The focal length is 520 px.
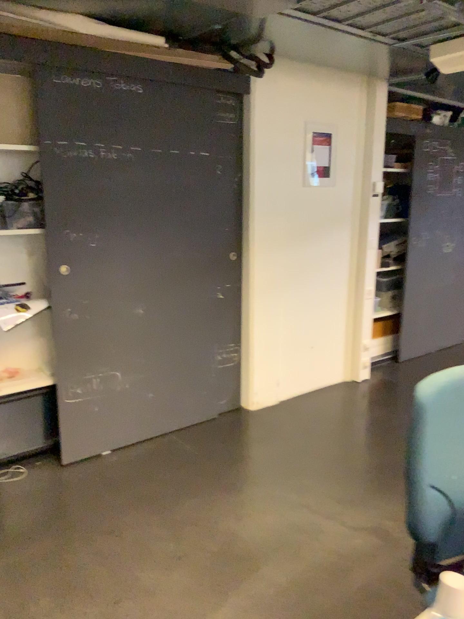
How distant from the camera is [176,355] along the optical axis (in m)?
3.12

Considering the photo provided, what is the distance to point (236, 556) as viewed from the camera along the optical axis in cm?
208

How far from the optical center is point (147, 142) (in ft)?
9.07

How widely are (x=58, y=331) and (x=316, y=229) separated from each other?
1.89 m

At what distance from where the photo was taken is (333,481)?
2623mm

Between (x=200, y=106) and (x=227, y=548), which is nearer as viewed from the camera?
(x=227, y=548)

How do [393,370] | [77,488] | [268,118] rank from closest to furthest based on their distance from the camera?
[77,488], [268,118], [393,370]

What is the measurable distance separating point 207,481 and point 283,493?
39cm

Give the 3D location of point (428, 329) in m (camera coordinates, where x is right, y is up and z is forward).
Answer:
(1.80, -0.20, 4.78)

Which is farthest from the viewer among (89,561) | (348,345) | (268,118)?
(348,345)

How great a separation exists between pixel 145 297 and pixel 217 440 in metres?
0.95

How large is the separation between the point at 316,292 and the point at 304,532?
6.14 feet

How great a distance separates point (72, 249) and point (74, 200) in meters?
0.24

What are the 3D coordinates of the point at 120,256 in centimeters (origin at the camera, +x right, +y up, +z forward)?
(-61, 28, 279)

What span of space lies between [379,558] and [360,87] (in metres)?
3.03

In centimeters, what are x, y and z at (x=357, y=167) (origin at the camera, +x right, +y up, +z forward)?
(90, 102, 375)

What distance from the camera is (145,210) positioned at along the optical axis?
9.27ft

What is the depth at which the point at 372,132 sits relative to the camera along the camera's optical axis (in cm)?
373

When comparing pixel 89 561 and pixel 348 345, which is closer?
pixel 89 561

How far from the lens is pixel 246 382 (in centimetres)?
347

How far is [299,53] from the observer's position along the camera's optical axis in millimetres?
3066

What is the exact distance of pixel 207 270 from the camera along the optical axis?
3.16 meters

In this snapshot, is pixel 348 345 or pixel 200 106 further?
pixel 348 345
